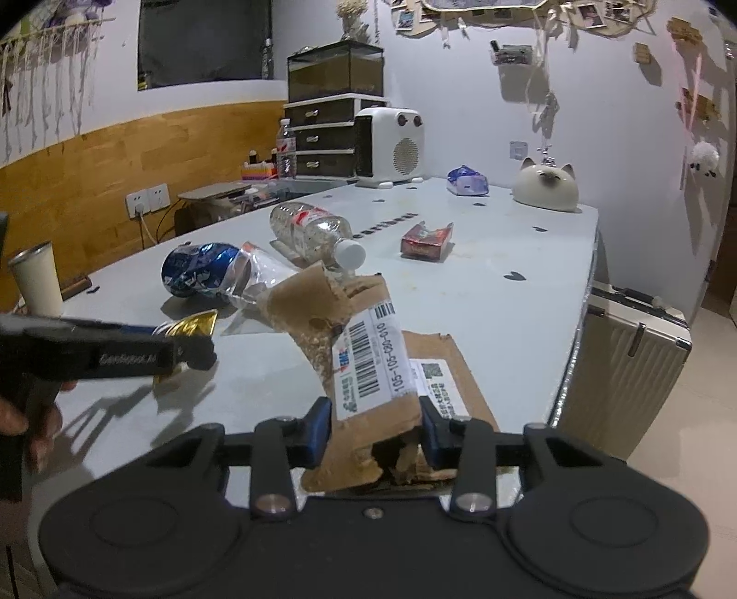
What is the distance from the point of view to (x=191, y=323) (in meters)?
0.227

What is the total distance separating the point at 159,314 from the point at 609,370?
38.48 inches

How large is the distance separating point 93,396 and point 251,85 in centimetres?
141.4

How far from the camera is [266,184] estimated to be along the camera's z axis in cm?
104.8

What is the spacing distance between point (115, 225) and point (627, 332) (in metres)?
1.577

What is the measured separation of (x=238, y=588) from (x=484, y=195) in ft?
3.012

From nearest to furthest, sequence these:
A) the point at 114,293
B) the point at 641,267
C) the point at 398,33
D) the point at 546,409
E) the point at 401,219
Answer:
the point at 546,409
the point at 114,293
the point at 401,219
the point at 641,267
the point at 398,33

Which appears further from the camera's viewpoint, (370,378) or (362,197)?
(362,197)

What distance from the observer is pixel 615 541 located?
0.037m

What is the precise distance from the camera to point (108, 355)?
12.1 centimetres

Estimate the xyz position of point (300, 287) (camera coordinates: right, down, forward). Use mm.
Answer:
(-36, -15, 160)

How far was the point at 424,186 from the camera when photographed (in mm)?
929

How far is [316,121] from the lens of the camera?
3.245 ft

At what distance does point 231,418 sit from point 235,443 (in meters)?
0.138

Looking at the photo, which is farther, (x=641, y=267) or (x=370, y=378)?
(x=641, y=267)

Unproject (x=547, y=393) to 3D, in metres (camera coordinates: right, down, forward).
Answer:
(0.123, 0.053, 0.221)

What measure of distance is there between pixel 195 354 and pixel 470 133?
104.1 cm

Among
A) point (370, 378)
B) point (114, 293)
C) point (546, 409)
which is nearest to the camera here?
point (370, 378)

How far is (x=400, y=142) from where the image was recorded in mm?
870

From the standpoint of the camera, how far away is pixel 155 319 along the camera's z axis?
32.3 centimetres

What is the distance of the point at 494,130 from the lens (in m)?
0.890

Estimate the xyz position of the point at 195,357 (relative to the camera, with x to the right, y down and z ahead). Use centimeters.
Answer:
(-12.2, 2.5, 20.8)

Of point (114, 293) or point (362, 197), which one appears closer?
point (114, 293)
